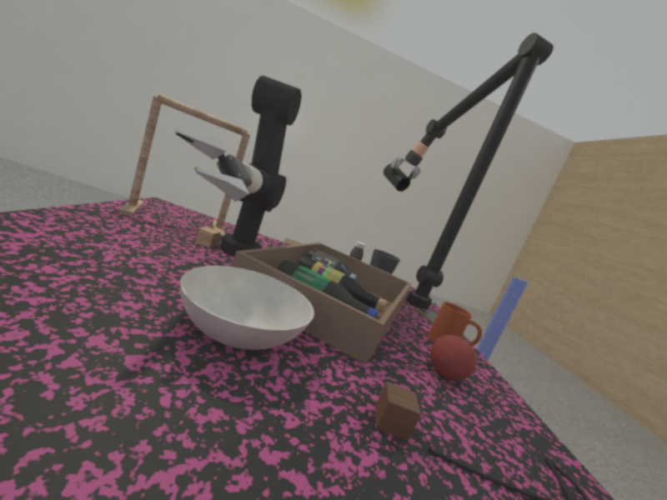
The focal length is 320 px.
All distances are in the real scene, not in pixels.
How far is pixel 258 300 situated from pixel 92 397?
0.28 metres

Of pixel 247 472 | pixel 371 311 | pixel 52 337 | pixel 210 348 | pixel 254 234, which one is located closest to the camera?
pixel 247 472

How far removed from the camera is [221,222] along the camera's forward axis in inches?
37.43

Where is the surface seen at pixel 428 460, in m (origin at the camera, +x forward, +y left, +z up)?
(0.363, -0.109, -0.242)

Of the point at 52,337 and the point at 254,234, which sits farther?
the point at 254,234

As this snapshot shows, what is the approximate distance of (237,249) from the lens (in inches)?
30.86

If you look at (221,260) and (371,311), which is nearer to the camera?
(371,311)

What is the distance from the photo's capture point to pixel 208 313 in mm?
375

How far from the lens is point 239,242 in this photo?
80.2 cm

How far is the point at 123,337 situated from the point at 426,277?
759 millimetres

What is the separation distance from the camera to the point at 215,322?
377mm

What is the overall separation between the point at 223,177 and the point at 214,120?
0.46m

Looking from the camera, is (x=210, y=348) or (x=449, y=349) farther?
(x=449, y=349)

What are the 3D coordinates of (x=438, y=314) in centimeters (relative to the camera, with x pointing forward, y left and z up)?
(73.5, -24.5, -15.0)

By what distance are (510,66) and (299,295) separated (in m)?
0.87

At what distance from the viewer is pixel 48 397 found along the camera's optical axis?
0.27 meters

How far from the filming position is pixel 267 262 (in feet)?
2.30

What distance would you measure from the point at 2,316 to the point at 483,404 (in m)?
0.67

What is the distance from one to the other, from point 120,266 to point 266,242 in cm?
52.2

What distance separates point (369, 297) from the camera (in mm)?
729

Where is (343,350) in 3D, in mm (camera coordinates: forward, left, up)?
(532, -16, -169)

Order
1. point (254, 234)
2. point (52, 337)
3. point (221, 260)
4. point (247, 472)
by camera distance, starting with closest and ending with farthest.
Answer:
point (247, 472)
point (52, 337)
point (221, 260)
point (254, 234)

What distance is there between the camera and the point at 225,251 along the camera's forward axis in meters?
0.79
